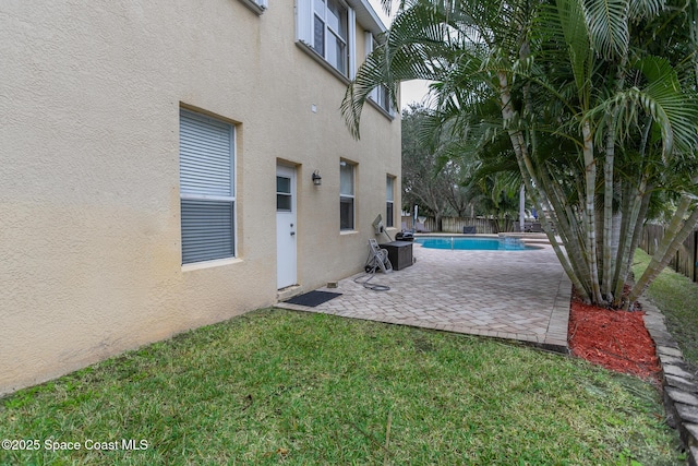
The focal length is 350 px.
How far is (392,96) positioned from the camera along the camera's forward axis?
18.5 ft

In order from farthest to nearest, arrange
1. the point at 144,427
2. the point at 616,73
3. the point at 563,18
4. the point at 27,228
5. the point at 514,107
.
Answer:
the point at 514,107 > the point at 616,73 > the point at 563,18 > the point at 27,228 > the point at 144,427

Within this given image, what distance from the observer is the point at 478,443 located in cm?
226

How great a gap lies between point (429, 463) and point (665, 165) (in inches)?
177

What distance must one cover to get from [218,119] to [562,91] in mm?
4775

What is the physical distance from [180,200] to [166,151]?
0.62m

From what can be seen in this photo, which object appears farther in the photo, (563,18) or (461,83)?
(461,83)

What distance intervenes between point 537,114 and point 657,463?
487 centimetres

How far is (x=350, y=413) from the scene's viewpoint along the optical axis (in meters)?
2.61

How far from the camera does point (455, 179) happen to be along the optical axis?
28641 millimetres

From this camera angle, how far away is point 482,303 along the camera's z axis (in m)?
5.77

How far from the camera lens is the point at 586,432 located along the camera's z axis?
2.37 meters

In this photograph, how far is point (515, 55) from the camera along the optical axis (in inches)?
202

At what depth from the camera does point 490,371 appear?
327cm

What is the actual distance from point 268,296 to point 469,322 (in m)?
3.08

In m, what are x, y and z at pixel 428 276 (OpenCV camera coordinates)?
(1.90, 1.05, 8.40)

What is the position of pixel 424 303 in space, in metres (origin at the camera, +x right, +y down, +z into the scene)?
(1.26, 1.18, 5.81)

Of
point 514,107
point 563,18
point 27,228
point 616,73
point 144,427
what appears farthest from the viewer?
point 514,107

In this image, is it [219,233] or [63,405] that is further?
[219,233]

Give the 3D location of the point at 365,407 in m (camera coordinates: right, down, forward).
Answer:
(0.13, 1.34, 2.67)

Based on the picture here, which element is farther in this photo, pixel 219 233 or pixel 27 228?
pixel 219 233

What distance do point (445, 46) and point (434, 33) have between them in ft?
0.82

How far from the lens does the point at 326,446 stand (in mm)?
2244
